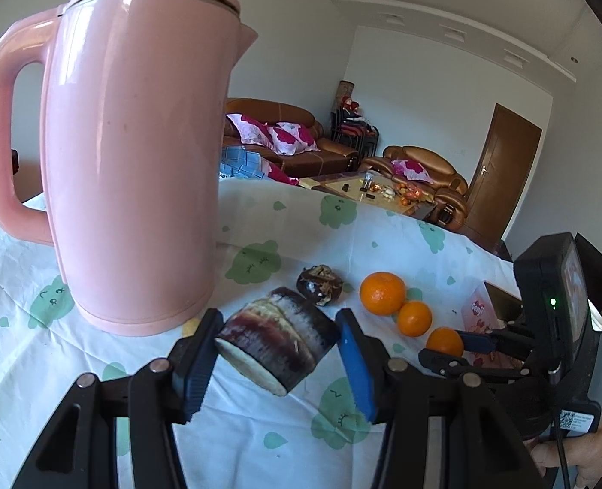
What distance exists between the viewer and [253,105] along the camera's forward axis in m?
2.499

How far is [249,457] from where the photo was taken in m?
0.111

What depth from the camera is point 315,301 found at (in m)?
0.231

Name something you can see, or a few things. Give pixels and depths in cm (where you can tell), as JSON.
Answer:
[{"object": "pink kettle", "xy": [131, 161], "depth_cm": 10.8}, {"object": "brown water chestnut", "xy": [320, 285]}, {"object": "tablecloth", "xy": [7, 366]}]

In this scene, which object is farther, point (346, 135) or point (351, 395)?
point (346, 135)

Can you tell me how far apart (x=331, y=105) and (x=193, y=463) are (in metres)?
4.664

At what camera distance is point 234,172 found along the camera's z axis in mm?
1017

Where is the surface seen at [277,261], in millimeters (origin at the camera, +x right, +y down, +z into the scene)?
(-24, 18, 267)

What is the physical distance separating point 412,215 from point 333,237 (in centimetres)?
162.3

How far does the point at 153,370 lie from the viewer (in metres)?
0.064

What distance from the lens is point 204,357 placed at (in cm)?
8.2

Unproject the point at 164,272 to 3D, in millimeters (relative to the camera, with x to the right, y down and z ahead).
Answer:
(-87, 18, 152)

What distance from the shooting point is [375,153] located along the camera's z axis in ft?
13.437

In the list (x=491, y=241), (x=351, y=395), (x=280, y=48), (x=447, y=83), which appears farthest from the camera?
(x=491, y=241)

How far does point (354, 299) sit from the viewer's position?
260 millimetres

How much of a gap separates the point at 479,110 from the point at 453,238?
4.283m

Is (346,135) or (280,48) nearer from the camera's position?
(280,48)

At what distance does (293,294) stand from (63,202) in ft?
0.462
